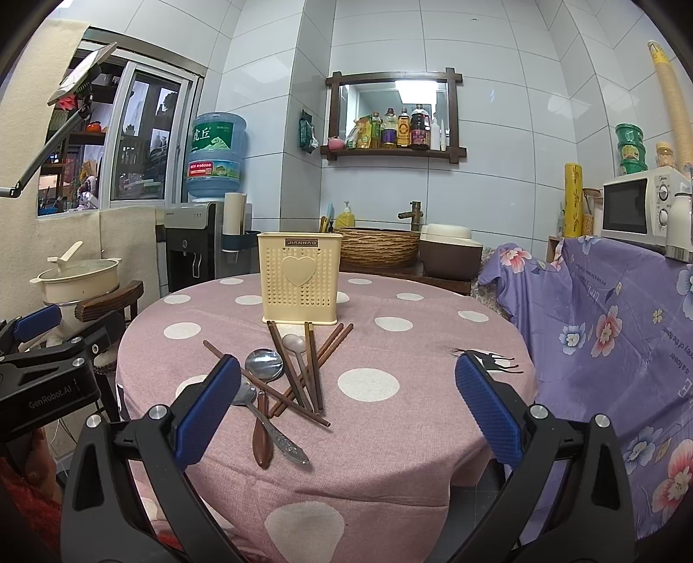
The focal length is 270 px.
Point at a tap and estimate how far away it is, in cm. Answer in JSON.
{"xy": [415, 214], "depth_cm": 123.1}
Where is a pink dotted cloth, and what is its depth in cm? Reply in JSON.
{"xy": [371, 497], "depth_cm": 15.6}
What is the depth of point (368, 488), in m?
0.16
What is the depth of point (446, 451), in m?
0.18
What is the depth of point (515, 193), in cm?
112.6
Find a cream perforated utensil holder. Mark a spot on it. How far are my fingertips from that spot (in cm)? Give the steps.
Where the fingertips would meet: pixel (349, 353), depth: about 12.9 cm
Cream perforated utensil holder: pixel (299, 264), depth: about 43.4 cm
Ahead = object depth - fingertip depth = 43.4 - 12.9 = 30.5 cm
Right of the fingertips: about -8.0 cm
Down from the fingertips: about -6.1 cm
Distance = sqrt(ahead^2 + right^2 + down^2) = sqrt(30.5^2 + (-8.0)^2 + (-6.1)^2) = 32.1 cm
